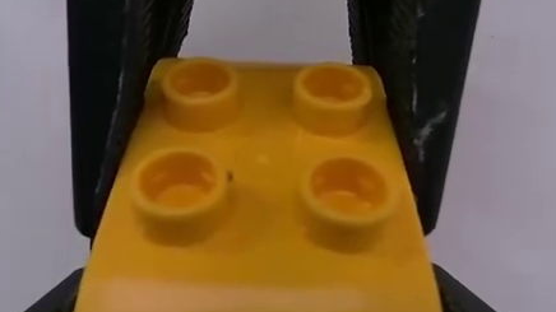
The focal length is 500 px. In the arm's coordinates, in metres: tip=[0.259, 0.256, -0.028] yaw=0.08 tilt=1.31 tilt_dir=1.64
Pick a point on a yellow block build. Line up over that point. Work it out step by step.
Yellow block build: pixel (259, 279)
Spot straight below the gripper: (260, 295)
Error right in the image ≈ -0.002 m
Error up in the image ≈ -0.023 m (measured parallel to the ground, though from here the point appears above the landing spot)
Image right, in the arm's axes = (cos(yaw), sin(yaw)) = (cos(0.08), sin(0.08)) = (0.997, 0.080)
Image up, in the arm's axes = (-sin(yaw), cos(yaw)) = (-0.080, 0.997)
Move = error right × image right + error up × image up = -0.002 × (0.997, 0.080) + (-0.023) × (-0.080, 0.997) = (0.000, -0.023) m
Goal = tip + move = (0.259, 0.256) + (0.000, -0.023) = (0.259, 0.233) m
Distance to move = √(0.000² + (-0.023)²) = 0.023 m
Lined up before the move (within 0.02 m)? 0.023 ≥ 0.02, so no
